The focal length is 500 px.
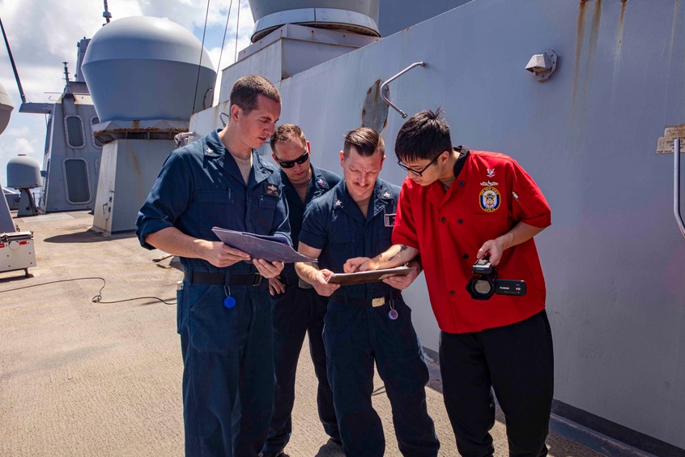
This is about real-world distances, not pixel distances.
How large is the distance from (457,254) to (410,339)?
0.49 m

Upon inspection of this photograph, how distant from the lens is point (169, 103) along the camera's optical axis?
12.7 metres

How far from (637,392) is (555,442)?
48 centimetres

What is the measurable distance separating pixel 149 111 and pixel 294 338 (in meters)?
11.5

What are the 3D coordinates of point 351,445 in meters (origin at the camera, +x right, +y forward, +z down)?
(0.04, 2.20, 0.96)

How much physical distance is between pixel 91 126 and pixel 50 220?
14.7 feet

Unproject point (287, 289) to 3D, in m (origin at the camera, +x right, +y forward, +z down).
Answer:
(-0.28, 2.52, 0.31)

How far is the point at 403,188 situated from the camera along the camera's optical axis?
218cm

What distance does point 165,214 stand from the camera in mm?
1956

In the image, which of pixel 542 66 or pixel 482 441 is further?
pixel 542 66

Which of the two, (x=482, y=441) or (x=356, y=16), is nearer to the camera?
(x=482, y=441)

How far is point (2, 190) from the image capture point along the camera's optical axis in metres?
9.75

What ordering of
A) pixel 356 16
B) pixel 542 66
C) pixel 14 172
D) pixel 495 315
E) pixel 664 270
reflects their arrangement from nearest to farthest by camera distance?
pixel 495 315, pixel 664 270, pixel 542 66, pixel 356 16, pixel 14 172

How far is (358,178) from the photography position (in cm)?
221

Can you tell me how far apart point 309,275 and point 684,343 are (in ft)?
5.62

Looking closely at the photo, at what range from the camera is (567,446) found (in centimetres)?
249

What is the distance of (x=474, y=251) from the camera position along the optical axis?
1973 millimetres

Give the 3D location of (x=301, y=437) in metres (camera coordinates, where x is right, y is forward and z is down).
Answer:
(-0.23, 2.79, 1.17)

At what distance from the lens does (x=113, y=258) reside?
9.07 metres

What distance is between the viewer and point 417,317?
3872 millimetres

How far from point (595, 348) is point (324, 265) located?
1491mm

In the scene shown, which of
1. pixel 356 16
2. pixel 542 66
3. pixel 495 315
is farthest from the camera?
pixel 356 16
